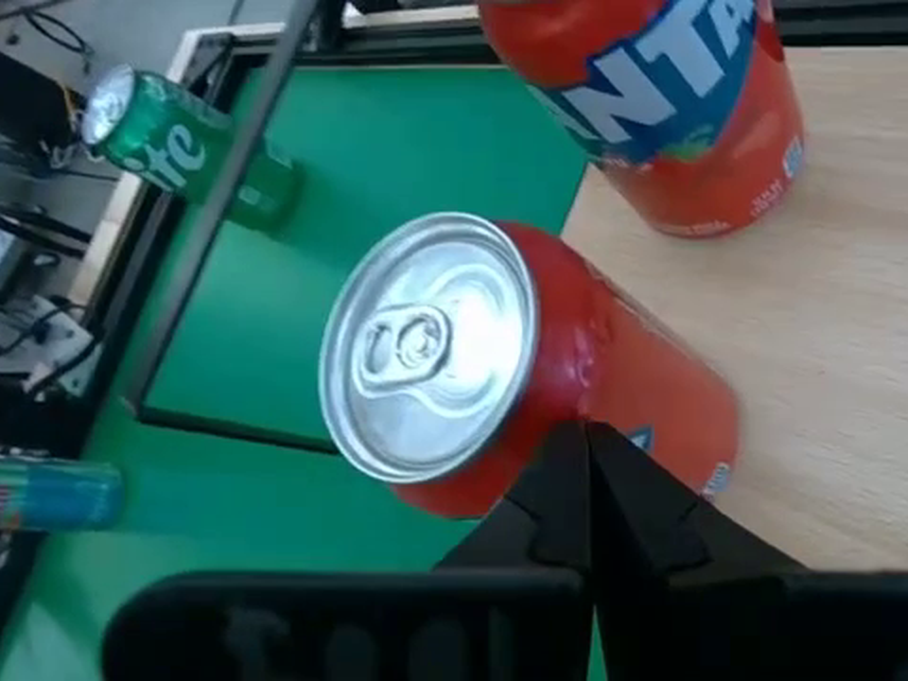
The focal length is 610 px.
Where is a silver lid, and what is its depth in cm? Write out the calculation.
Position in the image: (428, 349)
Endpoints: (367, 471), (490, 224)
Span in the image = √((490 - 367)² + (471 - 224)²) = 276 px
Actual span ≈ 5.4 cm
Depth = focal length × actual span / span in the image = 610 × 5.4 / 276 = 11.9 cm
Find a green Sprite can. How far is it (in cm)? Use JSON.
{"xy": [154, 129], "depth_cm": 36.9}
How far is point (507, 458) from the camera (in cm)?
11.4
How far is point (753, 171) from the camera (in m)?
0.186
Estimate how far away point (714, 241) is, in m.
0.223
